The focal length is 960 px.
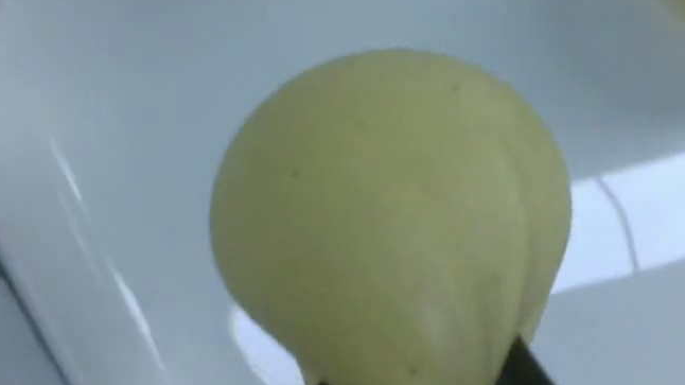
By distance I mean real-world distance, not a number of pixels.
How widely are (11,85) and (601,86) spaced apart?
0.393 ft

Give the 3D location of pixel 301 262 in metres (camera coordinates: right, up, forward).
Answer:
(-0.005, -0.009, 0.118)

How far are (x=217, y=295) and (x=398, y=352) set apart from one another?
4.34 inches

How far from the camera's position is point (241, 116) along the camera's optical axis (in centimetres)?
19.7

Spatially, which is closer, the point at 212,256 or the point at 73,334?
the point at 212,256

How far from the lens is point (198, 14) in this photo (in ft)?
0.619

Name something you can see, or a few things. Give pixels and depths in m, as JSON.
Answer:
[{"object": "bun", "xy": [390, 196], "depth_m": 0.116}]

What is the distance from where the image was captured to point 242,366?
0.217 m

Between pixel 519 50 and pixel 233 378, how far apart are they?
3.76 inches

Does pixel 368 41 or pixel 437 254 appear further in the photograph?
pixel 368 41

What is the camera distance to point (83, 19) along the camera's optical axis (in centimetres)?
18.6

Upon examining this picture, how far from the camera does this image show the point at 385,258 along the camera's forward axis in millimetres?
112

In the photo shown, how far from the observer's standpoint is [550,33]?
197 millimetres

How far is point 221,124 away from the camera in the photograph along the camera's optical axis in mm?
197

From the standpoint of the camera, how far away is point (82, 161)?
19.4 centimetres

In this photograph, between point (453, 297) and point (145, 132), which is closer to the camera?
point (453, 297)

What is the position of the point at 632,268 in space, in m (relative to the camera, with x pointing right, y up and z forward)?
(0.066, -0.018, 0.218)

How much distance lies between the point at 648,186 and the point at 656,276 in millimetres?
23
